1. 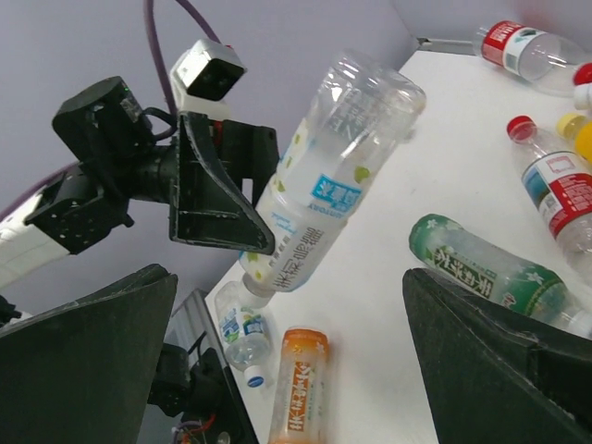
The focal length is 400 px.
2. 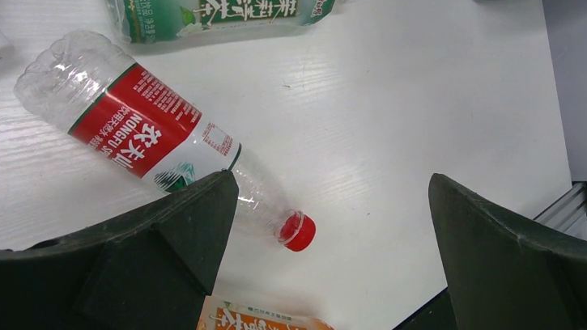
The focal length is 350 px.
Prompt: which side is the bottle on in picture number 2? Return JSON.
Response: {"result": "left"}

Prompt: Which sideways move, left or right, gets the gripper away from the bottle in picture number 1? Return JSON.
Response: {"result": "left"}

